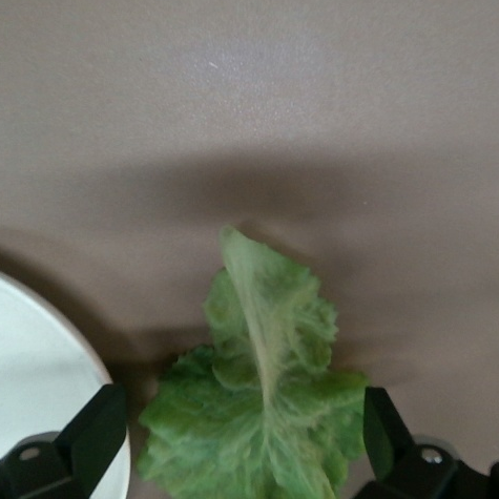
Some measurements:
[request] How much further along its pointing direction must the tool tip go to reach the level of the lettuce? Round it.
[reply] roughly 0.03 meters
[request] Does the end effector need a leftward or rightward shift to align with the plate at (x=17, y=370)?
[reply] left
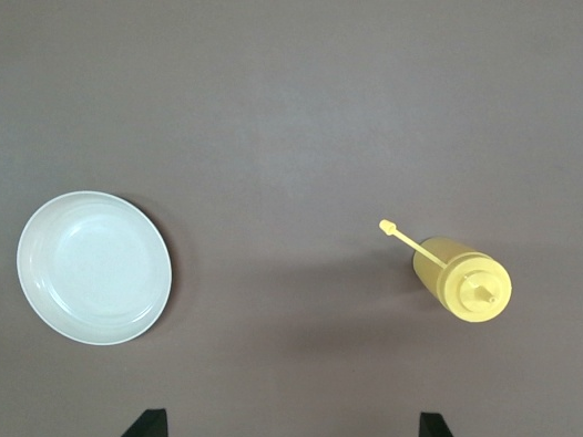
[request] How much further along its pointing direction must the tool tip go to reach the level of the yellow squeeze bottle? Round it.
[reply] roughly 0.22 meters
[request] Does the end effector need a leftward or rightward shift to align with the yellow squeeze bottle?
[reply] right
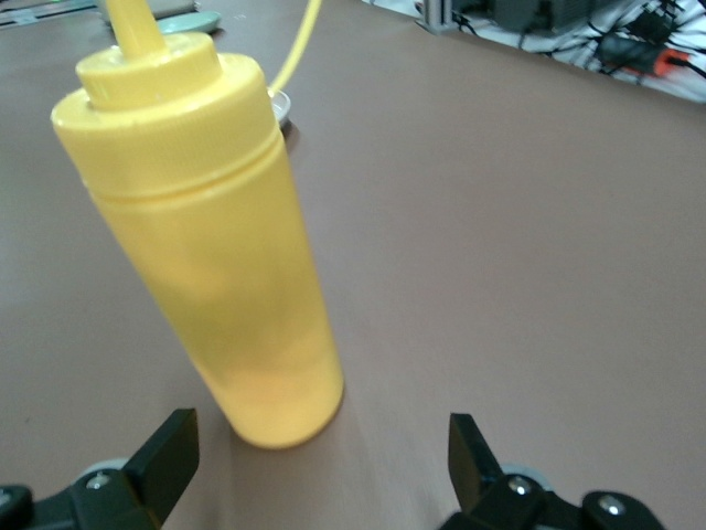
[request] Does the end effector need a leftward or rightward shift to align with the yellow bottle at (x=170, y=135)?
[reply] left
